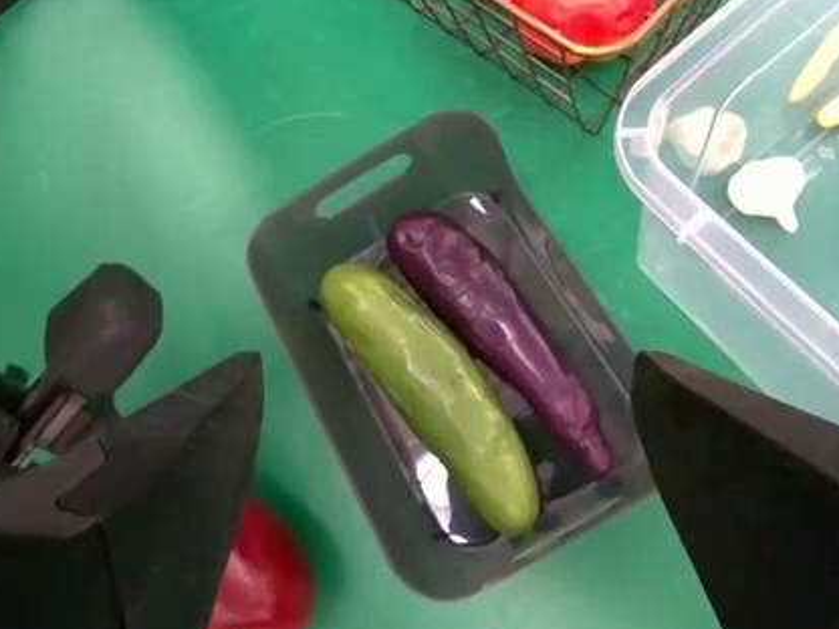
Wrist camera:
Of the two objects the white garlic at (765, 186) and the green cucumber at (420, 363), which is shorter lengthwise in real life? the white garlic
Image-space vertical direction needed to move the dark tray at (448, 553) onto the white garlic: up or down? up
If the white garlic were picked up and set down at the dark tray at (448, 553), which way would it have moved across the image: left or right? left
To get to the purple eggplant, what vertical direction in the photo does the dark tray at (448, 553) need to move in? up
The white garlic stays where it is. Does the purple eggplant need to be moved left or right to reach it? right
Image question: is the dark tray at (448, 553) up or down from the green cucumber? down
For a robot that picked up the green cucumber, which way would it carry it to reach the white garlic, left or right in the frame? right
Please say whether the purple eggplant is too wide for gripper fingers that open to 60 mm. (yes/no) no
